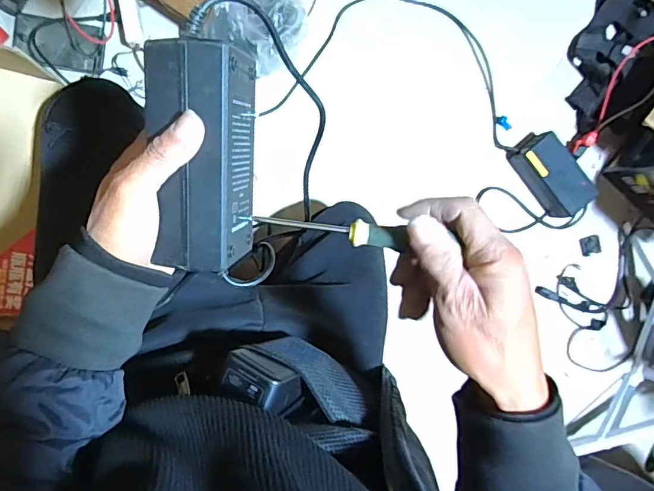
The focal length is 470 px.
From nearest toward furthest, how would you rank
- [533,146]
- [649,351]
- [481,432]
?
[481,432] < [533,146] < [649,351]

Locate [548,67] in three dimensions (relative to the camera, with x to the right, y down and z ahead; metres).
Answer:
(0.451, -0.365, 1.007)

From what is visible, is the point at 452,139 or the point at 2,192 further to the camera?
the point at 452,139

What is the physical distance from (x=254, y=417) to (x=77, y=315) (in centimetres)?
13.9

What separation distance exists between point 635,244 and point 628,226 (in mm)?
39

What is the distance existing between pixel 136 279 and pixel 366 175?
76.6 cm

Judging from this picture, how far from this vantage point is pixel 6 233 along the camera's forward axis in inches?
22.26

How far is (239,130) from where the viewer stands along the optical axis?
1.076 feet

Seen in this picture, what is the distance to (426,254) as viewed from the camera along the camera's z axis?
1.006 ft

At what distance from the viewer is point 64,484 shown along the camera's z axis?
295 millimetres

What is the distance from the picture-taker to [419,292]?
0.352 meters

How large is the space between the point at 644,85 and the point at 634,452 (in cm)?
80.3

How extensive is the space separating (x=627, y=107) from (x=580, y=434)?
2.253 ft

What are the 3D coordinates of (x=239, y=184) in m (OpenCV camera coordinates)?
(-0.065, -0.044, 0.337)

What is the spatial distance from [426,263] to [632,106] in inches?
35.43

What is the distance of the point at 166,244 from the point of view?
318 millimetres

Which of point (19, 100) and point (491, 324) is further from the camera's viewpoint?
point (19, 100)

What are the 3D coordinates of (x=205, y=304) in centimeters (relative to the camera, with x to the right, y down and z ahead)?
(-13.7, 6.6, 51.5)

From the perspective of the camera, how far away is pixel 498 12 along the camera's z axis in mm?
1028

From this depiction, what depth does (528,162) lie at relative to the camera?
0.953 metres

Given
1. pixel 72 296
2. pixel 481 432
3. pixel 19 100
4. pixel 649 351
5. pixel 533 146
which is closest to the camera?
pixel 72 296

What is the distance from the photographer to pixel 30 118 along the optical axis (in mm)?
562
